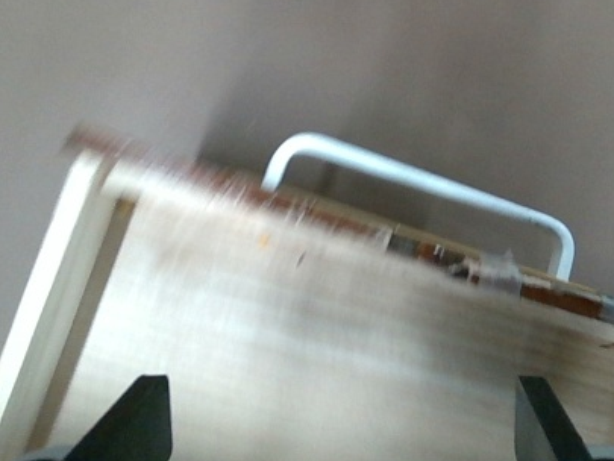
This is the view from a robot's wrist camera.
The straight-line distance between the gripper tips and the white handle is 21 cm.
